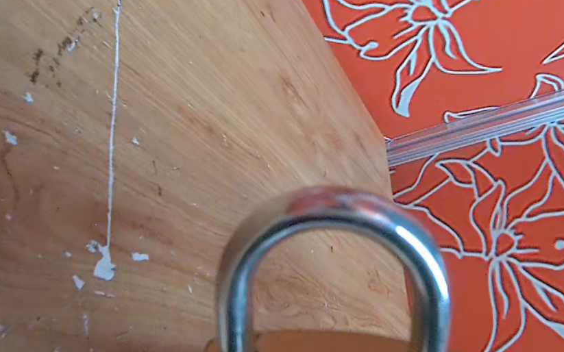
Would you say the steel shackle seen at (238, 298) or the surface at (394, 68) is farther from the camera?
The surface at (394, 68).
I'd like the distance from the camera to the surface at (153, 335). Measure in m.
About 0.214 meters.
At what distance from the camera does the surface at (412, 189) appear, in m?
About 0.823 meters.
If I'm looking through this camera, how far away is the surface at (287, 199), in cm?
About 7.0 centimeters.
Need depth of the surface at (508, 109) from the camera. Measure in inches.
About 30.0 inches.
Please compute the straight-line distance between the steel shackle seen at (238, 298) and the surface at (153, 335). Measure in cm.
About 15.3 centimeters.
